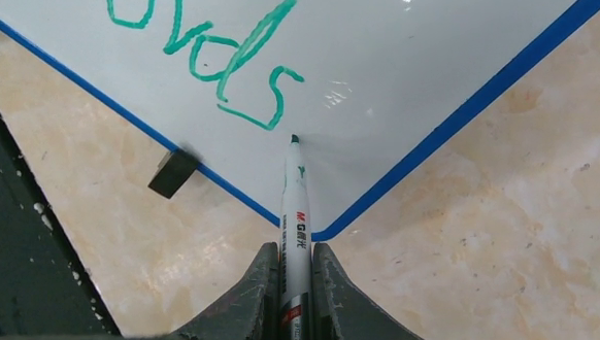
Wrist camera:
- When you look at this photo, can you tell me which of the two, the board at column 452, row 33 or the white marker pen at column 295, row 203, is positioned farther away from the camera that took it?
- The white marker pen
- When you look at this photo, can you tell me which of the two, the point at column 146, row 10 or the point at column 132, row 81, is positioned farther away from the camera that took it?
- The point at column 132, row 81
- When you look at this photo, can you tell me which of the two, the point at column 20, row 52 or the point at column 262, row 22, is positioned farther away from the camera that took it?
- The point at column 20, row 52
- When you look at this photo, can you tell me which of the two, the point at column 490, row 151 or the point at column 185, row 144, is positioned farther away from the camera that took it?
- The point at column 490, row 151
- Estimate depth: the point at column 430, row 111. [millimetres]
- About 147 millimetres
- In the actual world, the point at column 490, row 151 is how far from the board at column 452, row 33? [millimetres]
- About 149 millimetres
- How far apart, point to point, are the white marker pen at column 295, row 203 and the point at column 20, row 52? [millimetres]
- About 195 millimetres
